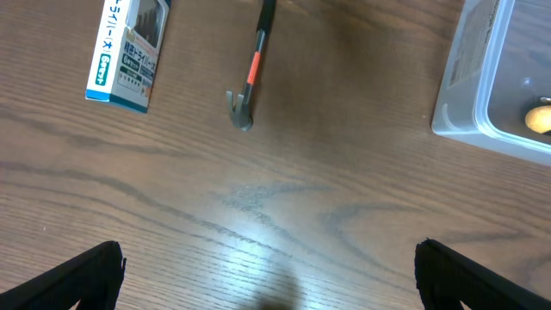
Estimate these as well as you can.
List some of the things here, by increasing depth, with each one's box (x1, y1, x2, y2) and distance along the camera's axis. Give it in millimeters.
blue and white box: [86, 0, 171, 113]; 250 mm
clear plastic container: [432, 0, 551, 165]; 298 mm

